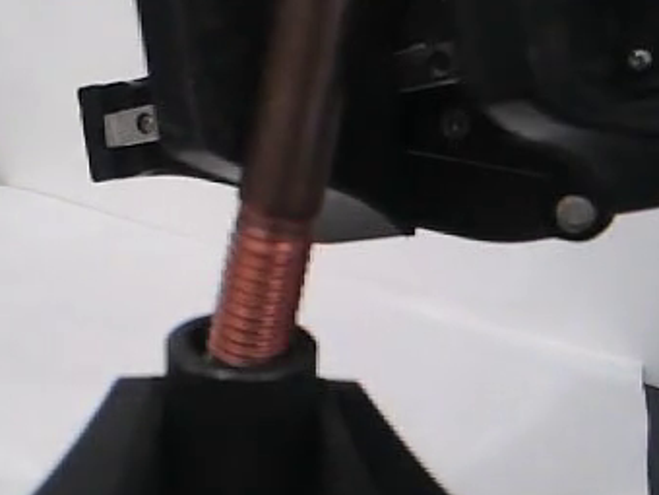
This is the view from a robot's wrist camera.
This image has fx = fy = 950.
### What's farther from the viewpoint: pixel (615, 35) or pixel (115, 315)?
Options: pixel (615, 35) | pixel (115, 315)
pixel (115, 315)

### how far apart pixel (435, 338) and pixel (510, 338)
Options: 1.5 in | 2.5 in
2.5 in

### How far back from the lens is pixel (237, 301)?
Options: 4.1 in | 6.6 in
4.1 in

### Estimate depth: pixel (435, 338).
Options: 28.5 in | 49.6 in
28.5 in

